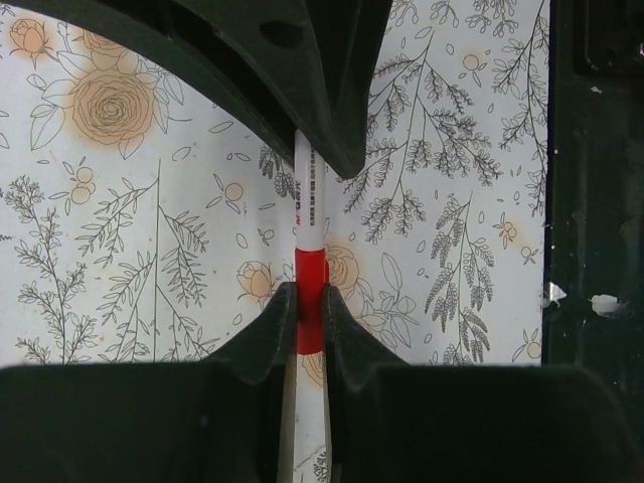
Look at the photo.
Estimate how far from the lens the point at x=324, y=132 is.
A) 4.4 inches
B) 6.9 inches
A
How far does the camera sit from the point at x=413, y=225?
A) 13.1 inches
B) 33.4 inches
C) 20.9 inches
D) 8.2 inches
D
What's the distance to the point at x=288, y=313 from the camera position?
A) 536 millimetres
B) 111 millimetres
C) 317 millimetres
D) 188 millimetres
B
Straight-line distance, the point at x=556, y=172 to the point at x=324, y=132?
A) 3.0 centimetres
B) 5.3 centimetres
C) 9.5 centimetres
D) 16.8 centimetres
D
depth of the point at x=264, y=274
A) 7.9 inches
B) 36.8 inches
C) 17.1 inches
A
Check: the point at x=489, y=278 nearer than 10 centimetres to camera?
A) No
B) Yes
A
